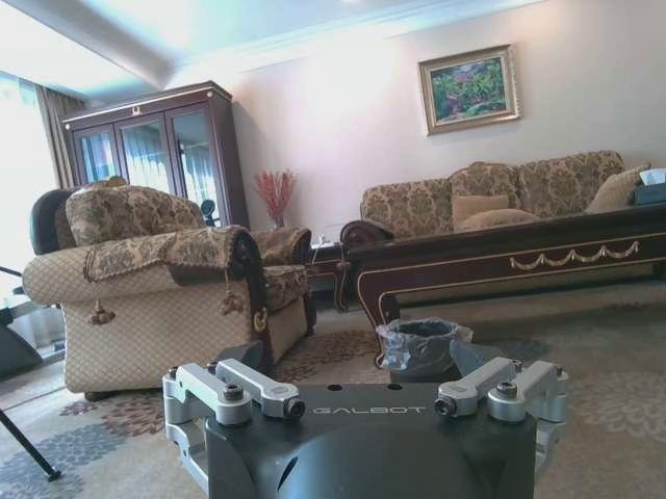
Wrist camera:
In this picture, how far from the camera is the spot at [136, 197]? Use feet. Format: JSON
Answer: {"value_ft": 6.6}
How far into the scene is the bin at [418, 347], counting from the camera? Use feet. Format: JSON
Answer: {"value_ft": 3.6}
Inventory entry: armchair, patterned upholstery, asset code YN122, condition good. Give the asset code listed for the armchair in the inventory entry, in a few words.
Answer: Asset code YN122
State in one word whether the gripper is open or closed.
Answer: Open
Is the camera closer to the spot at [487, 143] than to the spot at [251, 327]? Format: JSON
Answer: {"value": false}
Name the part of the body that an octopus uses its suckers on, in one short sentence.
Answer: An octopus has its suckers on its arms.
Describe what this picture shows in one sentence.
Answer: A robot gripper is in the foreground of a carpeted living room with a patterned armchair and sofa, a dark wooden table, a lined bin, a glass-fronted cabinet and a framed painting on the wall.
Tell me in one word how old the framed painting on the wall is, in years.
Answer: Unknown
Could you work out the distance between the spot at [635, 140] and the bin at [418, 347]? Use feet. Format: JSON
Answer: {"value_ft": 11.2}
